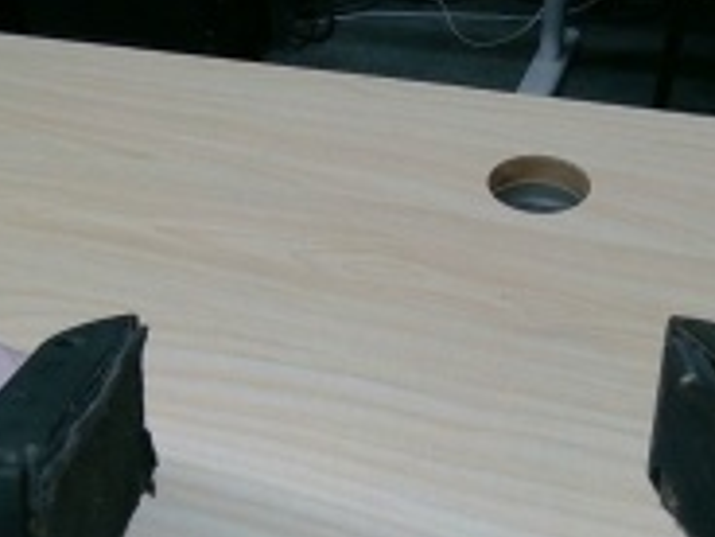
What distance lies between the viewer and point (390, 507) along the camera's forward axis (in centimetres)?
28.7

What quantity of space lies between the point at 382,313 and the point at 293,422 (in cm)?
6.8

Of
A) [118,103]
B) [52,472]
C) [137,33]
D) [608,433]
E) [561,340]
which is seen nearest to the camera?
[52,472]

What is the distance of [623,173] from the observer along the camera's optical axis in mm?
427

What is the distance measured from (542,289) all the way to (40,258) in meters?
0.235

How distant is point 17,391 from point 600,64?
176.7 centimetres

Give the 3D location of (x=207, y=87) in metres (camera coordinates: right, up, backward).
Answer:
(-0.092, 0.110, -0.522)

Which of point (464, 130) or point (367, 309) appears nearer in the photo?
point (367, 309)

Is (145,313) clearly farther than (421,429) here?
Yes

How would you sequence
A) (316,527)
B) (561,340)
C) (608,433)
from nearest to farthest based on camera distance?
1. (316,527)
2. (608,433)
3. (561,340)

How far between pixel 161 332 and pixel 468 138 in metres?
0.201

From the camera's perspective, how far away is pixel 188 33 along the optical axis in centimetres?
162.2

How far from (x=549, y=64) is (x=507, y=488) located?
148.1 cm

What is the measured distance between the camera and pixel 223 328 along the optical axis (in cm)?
36.0

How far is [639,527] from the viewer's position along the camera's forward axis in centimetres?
27.7

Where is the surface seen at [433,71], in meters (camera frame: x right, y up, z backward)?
(0.151, 0.395, -1.744)

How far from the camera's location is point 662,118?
0.464 m

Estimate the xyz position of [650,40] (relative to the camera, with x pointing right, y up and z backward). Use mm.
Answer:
(598, 463, -1778)

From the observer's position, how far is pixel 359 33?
6.210 ft

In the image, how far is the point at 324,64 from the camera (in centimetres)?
179.2

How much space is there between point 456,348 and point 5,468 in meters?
0.287

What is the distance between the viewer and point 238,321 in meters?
0.362
